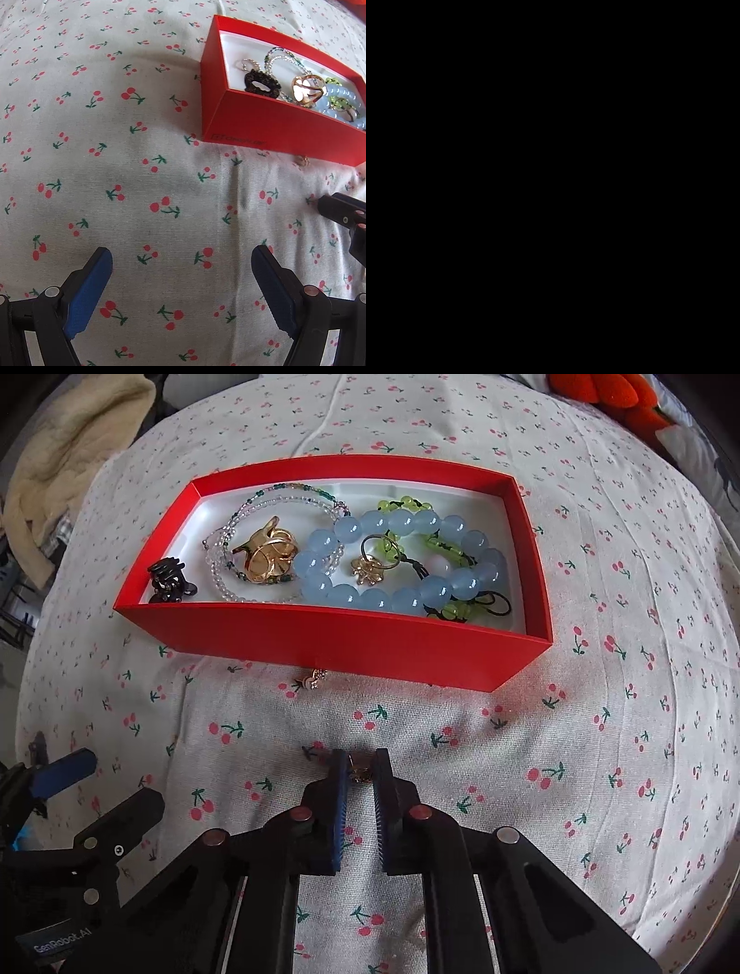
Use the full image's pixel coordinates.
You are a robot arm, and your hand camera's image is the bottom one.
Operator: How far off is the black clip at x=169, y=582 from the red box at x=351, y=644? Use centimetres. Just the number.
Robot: 8.5
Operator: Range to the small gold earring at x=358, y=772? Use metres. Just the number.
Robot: 0.119
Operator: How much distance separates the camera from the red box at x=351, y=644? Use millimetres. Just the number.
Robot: 99
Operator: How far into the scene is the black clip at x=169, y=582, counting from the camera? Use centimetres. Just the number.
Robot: 9.7
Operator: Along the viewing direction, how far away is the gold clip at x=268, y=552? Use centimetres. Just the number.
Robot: 10.1
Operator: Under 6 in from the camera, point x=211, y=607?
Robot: yes
